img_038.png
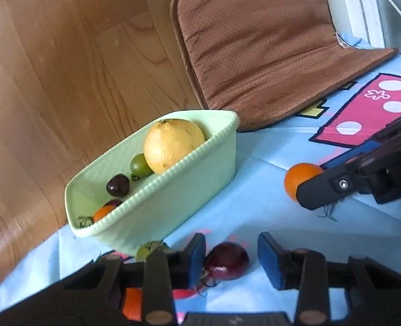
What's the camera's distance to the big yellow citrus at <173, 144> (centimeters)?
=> Somewhere near 25.1 centimetres.
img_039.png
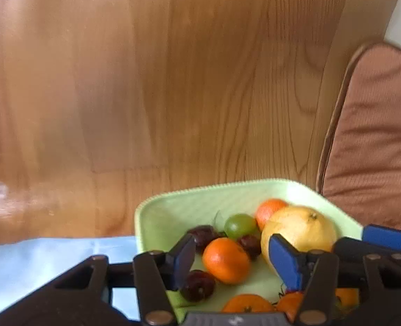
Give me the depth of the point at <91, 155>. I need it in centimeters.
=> I'd estimate 26.8 centimetres.
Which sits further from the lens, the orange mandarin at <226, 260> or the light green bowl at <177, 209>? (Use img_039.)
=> The light green bowl is the more distant one.
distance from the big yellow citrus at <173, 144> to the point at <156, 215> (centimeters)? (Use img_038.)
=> Estimated: 8.2 centimetres.
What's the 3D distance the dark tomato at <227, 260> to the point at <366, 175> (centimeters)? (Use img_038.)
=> My estimate is 8.8 centimetres.
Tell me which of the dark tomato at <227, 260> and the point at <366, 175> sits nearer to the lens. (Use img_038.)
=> The point at <366, 175>.
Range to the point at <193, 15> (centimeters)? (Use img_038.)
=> 35.0 centimetres or so.
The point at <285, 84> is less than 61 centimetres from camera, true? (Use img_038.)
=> Yes
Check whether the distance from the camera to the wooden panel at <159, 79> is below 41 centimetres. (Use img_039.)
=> Yes
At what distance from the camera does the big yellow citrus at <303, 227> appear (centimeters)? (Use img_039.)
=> Roughly 17.9 centimetres.
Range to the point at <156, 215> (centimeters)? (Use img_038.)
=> 19.3 centimetres from the camera.
